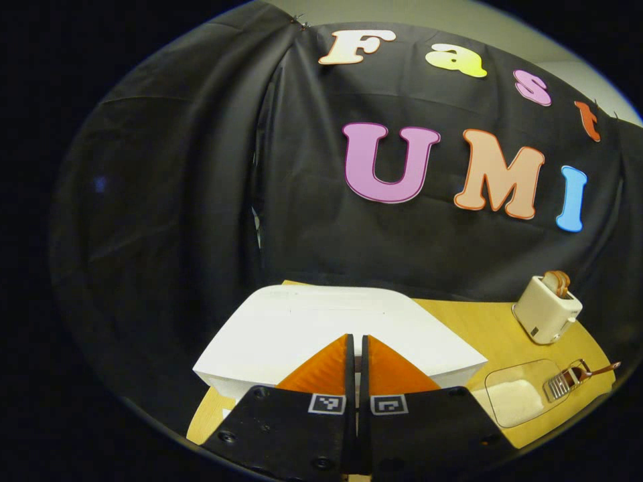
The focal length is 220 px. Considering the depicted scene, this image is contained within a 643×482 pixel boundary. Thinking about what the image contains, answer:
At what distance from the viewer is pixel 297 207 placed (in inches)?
26.36

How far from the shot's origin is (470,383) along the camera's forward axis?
0.832 feet

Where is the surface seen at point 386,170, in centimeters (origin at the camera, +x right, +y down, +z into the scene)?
(19.0, -24.5, 59.1)

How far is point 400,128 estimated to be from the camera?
52.8cm

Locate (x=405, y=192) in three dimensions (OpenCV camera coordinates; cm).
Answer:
(24.7, -16.8, 58.9)

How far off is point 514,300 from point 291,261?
88.6cm

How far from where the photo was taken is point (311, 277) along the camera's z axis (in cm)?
74.5

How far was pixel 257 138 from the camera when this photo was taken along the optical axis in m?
0.606

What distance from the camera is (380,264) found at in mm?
687

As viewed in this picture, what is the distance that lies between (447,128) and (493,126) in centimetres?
16.4

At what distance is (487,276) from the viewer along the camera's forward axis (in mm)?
576

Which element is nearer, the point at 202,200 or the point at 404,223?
the point at 202,200

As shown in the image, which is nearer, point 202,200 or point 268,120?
point 202,200

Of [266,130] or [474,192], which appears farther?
[266,130]

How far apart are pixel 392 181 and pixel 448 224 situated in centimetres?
23.5

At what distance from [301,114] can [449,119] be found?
470mm

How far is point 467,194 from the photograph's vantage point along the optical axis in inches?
20.23

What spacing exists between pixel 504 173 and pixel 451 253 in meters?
0.354

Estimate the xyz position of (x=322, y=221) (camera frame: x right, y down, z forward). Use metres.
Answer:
(0.002, -0.072, 0.683)

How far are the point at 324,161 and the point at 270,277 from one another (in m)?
0.489

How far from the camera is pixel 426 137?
50.1 centimetres
